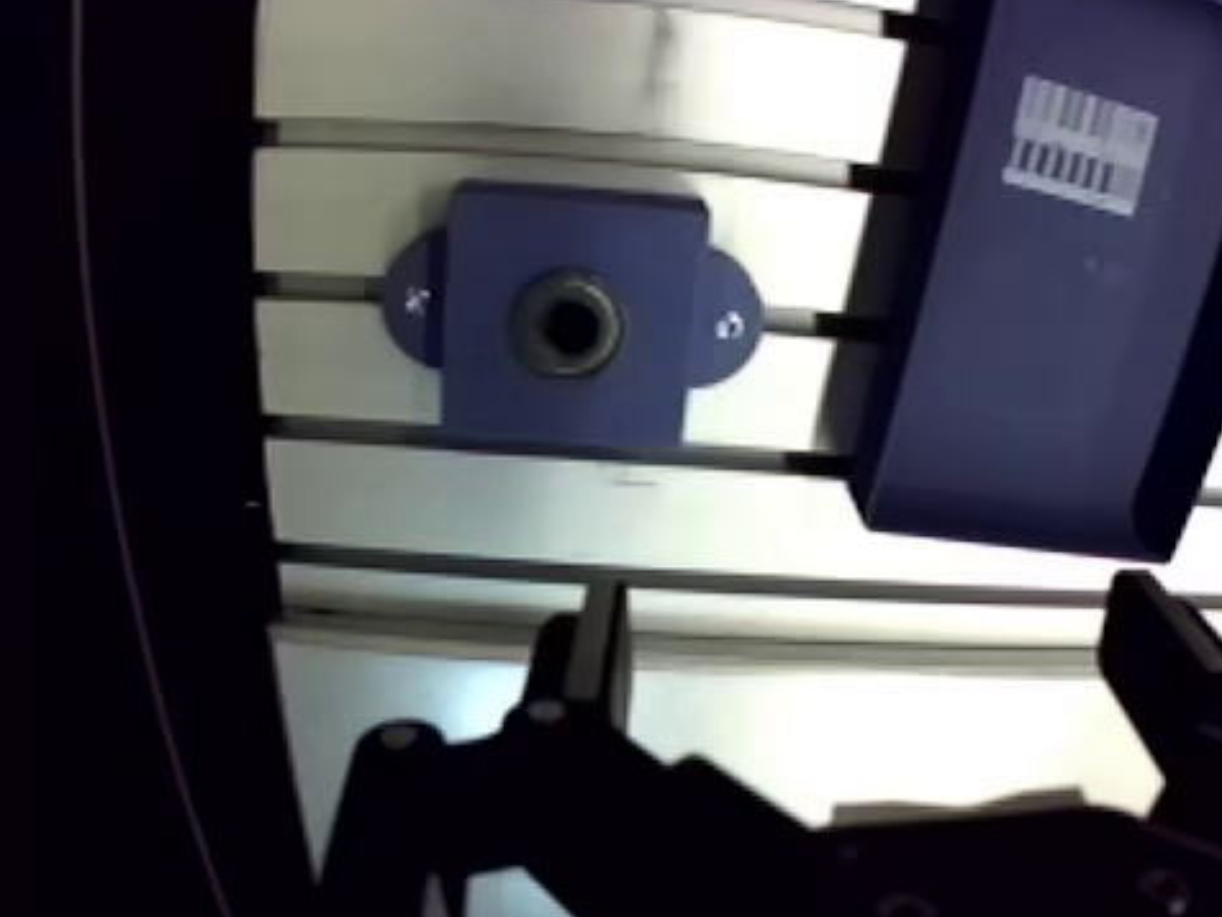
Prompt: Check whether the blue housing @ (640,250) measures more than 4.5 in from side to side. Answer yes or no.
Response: No.

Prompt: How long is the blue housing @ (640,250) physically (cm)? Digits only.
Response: 11.8

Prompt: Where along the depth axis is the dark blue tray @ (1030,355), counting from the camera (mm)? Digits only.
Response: 320

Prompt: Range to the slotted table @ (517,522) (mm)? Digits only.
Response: 339

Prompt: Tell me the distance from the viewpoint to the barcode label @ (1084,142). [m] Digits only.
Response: 0.285

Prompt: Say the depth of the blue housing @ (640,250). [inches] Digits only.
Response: 10.8

